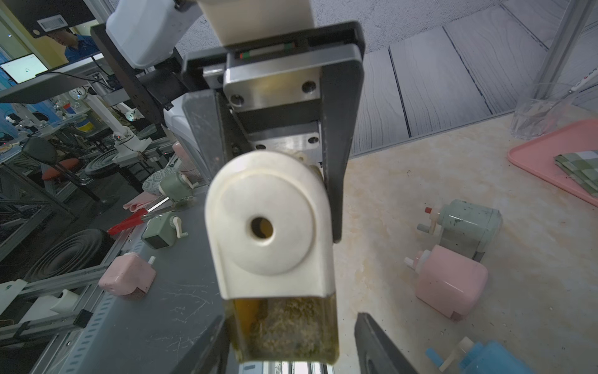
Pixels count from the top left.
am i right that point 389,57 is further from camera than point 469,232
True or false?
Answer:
true
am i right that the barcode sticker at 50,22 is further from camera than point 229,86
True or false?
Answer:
true
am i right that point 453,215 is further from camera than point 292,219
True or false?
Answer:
true
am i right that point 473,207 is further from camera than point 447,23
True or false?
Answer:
false
